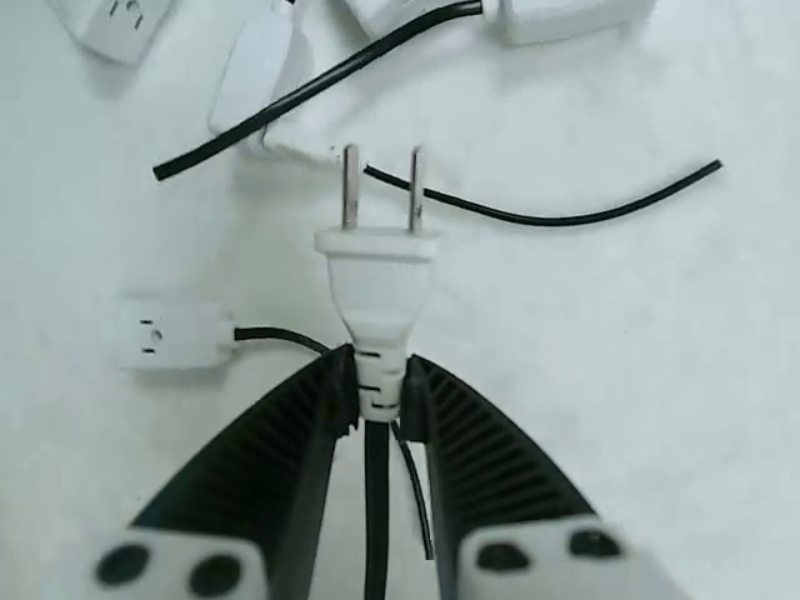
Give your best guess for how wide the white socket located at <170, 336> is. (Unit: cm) 3.2 cm
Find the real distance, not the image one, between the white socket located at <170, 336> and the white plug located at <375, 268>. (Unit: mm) 169 mm
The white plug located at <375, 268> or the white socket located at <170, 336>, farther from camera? the white socket
